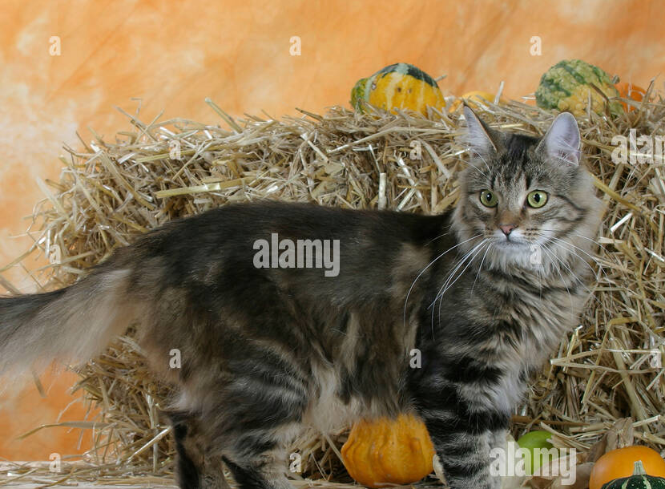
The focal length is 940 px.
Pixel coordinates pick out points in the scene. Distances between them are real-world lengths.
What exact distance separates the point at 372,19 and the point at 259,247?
2253mm

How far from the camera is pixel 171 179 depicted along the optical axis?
3170 mm

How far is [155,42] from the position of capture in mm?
4258

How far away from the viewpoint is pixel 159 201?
3188 mm

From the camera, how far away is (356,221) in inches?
97.1

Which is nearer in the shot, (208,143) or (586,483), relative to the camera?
(586,483)

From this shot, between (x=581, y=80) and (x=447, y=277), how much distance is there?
1.25 m

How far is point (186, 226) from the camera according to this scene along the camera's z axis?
243cm

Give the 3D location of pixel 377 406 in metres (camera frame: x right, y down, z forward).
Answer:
(0.12, 0.42, 2.41)

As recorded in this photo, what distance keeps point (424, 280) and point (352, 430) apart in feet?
2.49

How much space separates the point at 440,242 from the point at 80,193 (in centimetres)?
141

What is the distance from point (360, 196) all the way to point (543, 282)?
0.86m

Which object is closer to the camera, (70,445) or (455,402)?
(455,402)

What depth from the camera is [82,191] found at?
10.5ft

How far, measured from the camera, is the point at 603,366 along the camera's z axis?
2.73 m

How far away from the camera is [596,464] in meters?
2.40

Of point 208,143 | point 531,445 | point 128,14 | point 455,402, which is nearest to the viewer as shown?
point 455,402

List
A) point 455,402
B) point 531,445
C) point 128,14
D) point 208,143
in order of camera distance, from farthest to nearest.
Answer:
1. point 128,14
2. point 208,143
3. point 531,445
4. point 455,402

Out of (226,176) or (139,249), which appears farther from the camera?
(226,176)

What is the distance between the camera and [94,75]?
13.9 ft

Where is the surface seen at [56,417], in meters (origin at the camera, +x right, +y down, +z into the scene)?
(-1.27, 0.80, 4.27)

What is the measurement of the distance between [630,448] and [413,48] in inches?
94.9

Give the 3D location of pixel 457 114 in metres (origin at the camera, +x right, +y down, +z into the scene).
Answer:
(0.41, -0.42, 3.13)
